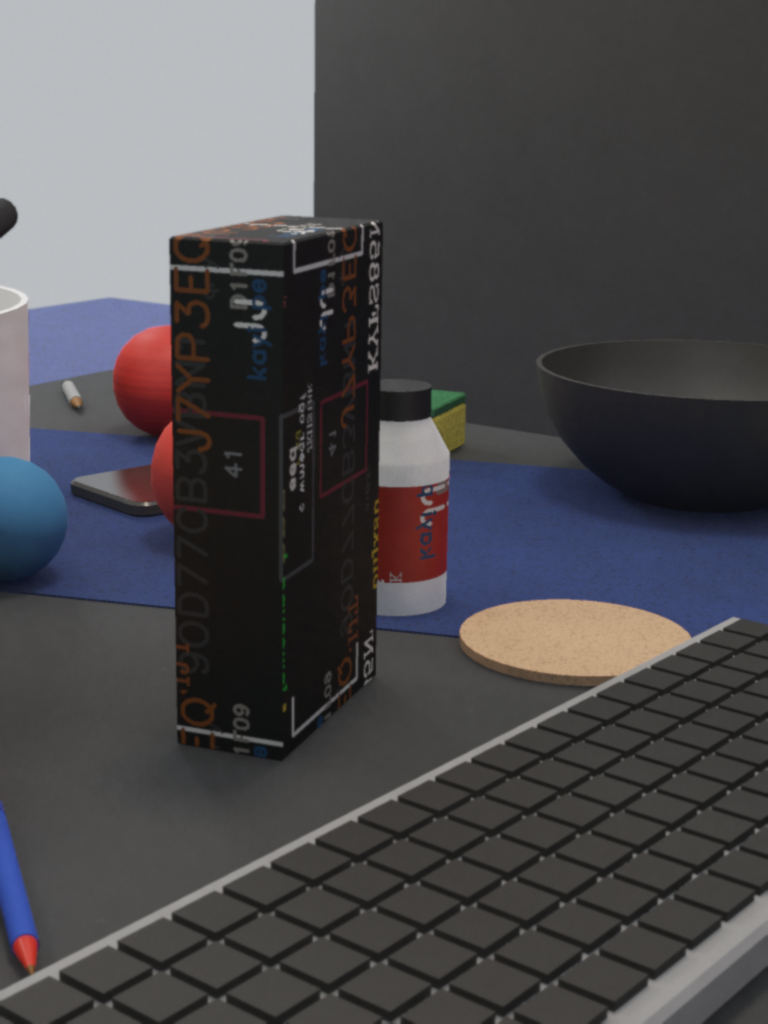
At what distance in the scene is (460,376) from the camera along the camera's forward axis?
1.45 m

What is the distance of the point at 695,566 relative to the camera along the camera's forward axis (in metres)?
0.81

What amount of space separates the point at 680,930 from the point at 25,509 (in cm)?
40.2

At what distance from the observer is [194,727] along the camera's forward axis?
1.918 feet

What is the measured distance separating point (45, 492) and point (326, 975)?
387 mm

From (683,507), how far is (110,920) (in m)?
0.51

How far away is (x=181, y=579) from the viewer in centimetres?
57.2

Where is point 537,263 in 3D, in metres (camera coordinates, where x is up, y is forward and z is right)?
(0.205, 1.381, 0.127)

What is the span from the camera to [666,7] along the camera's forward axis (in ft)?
4.17

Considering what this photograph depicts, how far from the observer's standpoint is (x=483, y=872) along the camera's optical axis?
461 millimetres

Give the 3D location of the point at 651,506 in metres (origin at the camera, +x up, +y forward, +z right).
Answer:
(0.003, 0.916, 0.147)

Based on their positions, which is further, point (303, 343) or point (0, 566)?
point (0, 566)

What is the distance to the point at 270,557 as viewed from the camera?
558 mm

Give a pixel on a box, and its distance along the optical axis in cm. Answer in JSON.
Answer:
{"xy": [274, 476], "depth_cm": 55.0}

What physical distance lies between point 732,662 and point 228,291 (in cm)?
23.8

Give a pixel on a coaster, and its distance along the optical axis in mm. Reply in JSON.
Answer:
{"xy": [567, 640], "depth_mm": 688}

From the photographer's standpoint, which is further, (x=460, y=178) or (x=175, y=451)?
(x=460, y=178)

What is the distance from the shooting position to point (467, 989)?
1.320 feet

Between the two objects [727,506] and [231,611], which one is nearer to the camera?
[231,611]
